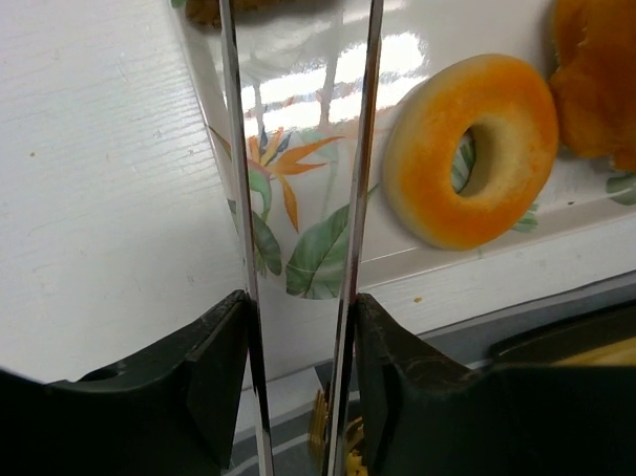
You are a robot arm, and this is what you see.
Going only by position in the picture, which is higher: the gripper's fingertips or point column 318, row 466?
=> the gripper's fingertips
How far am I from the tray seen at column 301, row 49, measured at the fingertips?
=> 140 mm
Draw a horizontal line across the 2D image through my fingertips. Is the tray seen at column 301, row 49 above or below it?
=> above
